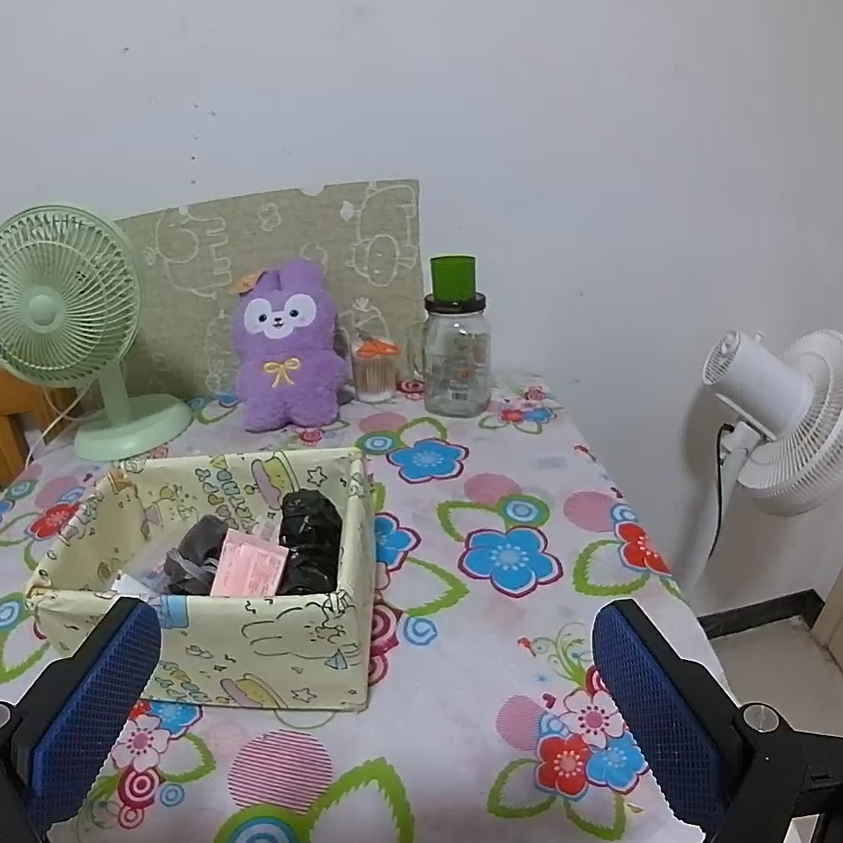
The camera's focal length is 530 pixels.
Relative to the pale yellow cartoon-print fabric box near (x=294, y=654), is steering to the left a move away from or toward it?

Toward

Would pulling the purple plush bunny toward the green desk fan near (x=55, y=280) mean dragging it to the left in the image?

Yes

Which way should the wrist shift in the image, right or left, to go from hovering above the white fan near (x=803, y=404) to hovering above the green desk fan near (x=55, y=280)?

Left

In pixel coordinates, is x of the purple plush bunny minus x of the white fan near (x=803, y=404) negative or positive?

Negative

